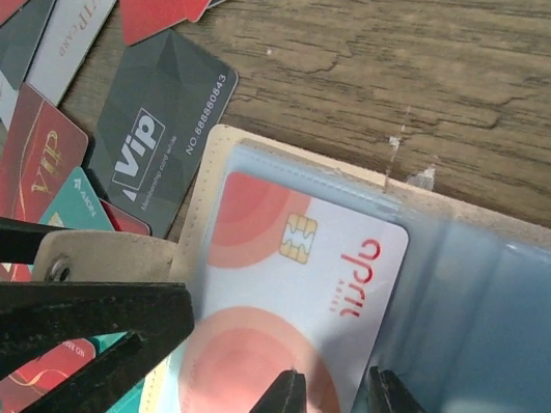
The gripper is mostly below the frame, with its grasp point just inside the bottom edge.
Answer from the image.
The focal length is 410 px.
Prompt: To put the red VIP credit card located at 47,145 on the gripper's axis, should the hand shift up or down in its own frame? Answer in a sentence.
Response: To aim directly at the red VIP credit card located at 47,145, the end effector must shift, in its own frame, up.

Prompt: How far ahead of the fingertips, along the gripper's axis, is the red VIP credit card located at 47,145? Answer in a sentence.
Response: Along the tool axis, the red VIP credit card located at 47,145 sits beyond the tool tip by 9.6 cm.

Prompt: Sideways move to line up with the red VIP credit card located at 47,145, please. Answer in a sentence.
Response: In the left-right direction, the red VIP credit card located at 47,145 is displaced from the claw by 12.0 cm left.

